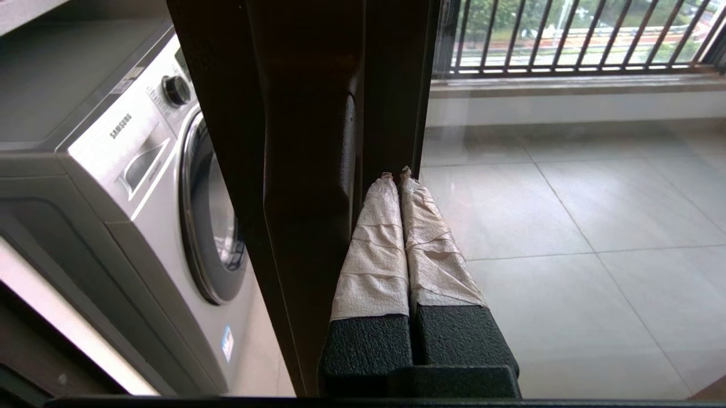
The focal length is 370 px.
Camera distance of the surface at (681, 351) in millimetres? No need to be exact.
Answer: about 1191 mm
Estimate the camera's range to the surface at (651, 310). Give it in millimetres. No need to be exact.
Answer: about 1295 mm
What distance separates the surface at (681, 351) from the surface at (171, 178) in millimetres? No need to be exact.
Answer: about 1567 mm
